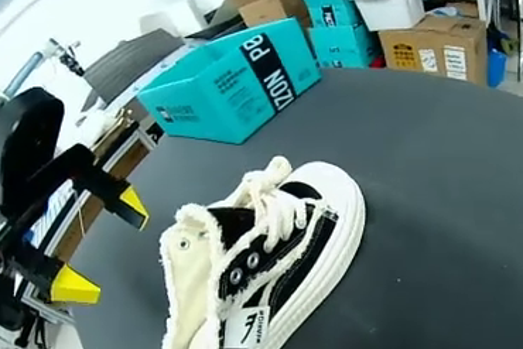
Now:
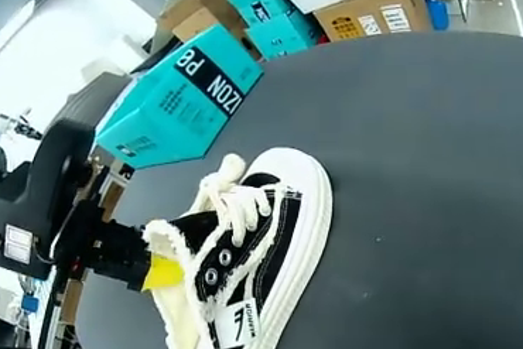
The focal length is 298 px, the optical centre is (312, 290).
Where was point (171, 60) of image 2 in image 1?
[237, 39]
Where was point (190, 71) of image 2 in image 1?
[253, 56]
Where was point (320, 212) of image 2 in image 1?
[350, 238]
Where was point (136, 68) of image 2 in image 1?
[192, 34]
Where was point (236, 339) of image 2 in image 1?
[241, 342]
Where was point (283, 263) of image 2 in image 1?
[304, 279]
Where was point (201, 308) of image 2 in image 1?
[218, 305]
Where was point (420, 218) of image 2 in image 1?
[442, 270]
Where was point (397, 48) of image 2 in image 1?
[454, 95]
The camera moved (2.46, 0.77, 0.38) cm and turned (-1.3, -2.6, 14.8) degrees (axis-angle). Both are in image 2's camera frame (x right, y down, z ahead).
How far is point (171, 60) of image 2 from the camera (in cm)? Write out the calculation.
Match in image 1: (237, 39)
Lens distortion: too large to triangulate
Depth by eye: about 46.3 cm
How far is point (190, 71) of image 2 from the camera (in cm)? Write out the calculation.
Match in image 1: (253, 56)
Lens distortion: too large to triangulate
Depth by eye: about 34.9 cm
